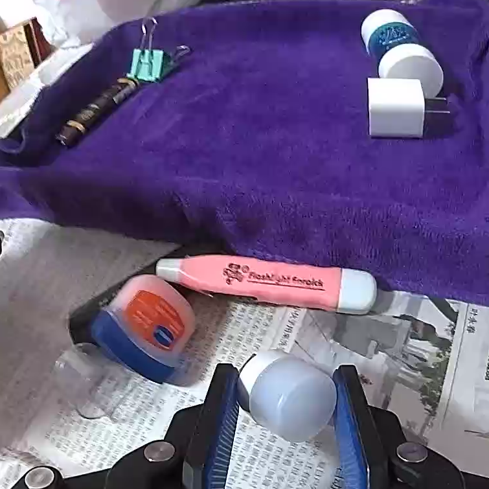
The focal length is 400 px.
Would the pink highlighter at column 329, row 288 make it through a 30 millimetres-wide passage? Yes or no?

Yes.

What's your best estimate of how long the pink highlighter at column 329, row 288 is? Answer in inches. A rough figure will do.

I'd put the pink highlighter at column 329, row 288 at 4 inches.

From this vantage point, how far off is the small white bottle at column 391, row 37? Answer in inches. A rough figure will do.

I'd estimate 8 inches.

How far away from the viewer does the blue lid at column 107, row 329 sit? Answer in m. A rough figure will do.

About 0.14 metres.

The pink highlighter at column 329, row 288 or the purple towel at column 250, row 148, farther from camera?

The purple towel is farther.

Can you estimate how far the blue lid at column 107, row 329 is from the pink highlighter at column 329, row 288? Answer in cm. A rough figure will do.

Approximately 9 centimetres.

